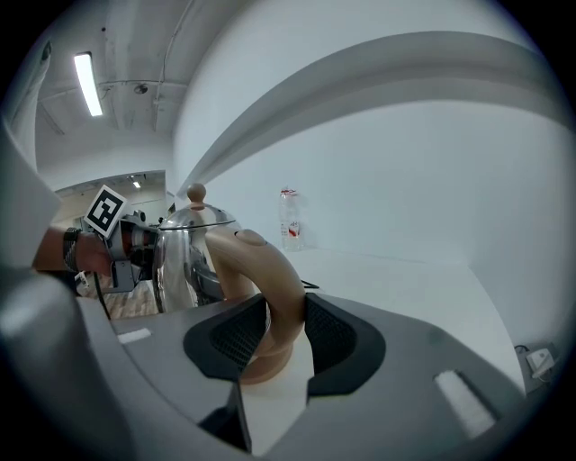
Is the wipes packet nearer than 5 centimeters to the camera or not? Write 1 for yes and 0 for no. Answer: Not in frame.
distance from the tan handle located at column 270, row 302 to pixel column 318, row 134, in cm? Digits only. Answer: 60.1
